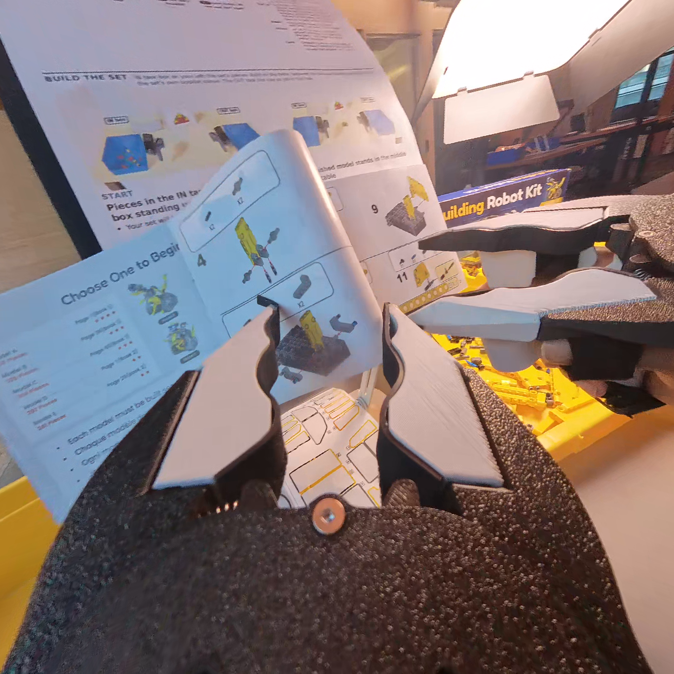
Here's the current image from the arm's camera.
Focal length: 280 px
The camera depth at the surface at column 636, row 266 is 0.127 m.
From the viewpoint of this photo, the surface at column 228, row 436 is 0.071 m away.
Comparing how far the surface at column 536, row 434 and the surface at column 109, row 373 are from the camera, the farther is the surface at column 536, row 434.
From the viewpoint of this photo, the surface at column 593, row 661 is 0.038 m away.
The surface at column 389, row 29 lies at roughly 3.356 m from the camera.
The distance between the camera and the surface at column 49, row 444 comes out to 0.153 m.
Going straight from the surface at column 228, row 436 to the surface at column 636, row 266 covers 0.181 m.
